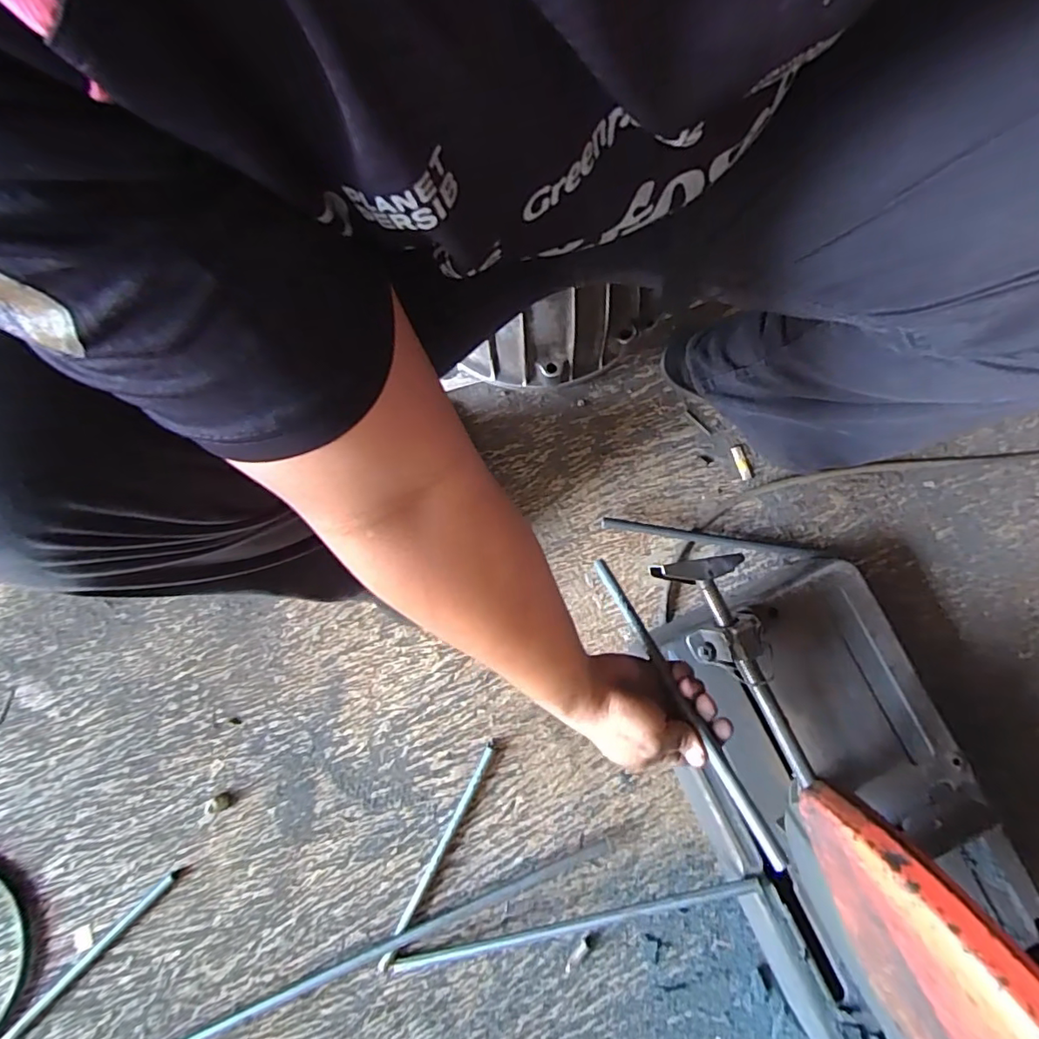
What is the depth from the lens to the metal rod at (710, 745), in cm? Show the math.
Opposite edges: (602, 560), (783, 871)
Actual span parallel to the image plane: about 29.9 cm
Span in pixels = sqrt((783 - 602)^2 + (871 - 560)^2) = 360 px
Focal length: about 540 px
Depth = focal length * actual span / span in pixels = 540 * 29.9 / 360 = 44.9 cm
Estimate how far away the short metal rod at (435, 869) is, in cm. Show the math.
Opposite edges: (496, 741), (381, 972)
Actual span parallel to the image plane: about 28.4 cm
Span in pixels = sqrt((496 - 381)^2 + (972 - 741)^2) = 258 px
Depth = focal length * actual span / span in pixels = 540 * 28.4 / 258 = 59.4 cm
